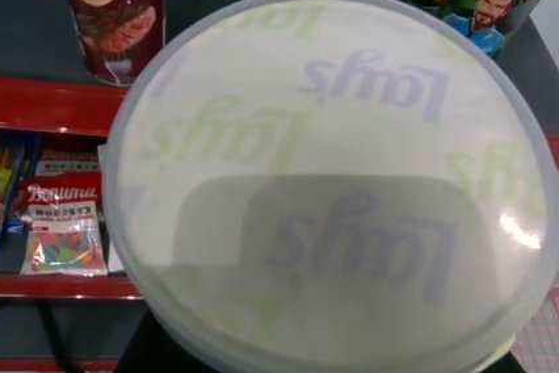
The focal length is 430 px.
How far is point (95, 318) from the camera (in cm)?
104.7
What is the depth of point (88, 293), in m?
0.70
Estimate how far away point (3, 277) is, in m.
0.67
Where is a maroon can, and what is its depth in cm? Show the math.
Location: (117, 9)
Endpoints: (78, 35), (163, 35)
Apparent span = 163 - 78 = 85 px
Physical span ≈ 5.8 cm
Depth = focal length * physical span / apparent span = 430 * 5.8 / 85 = 29.3 cm
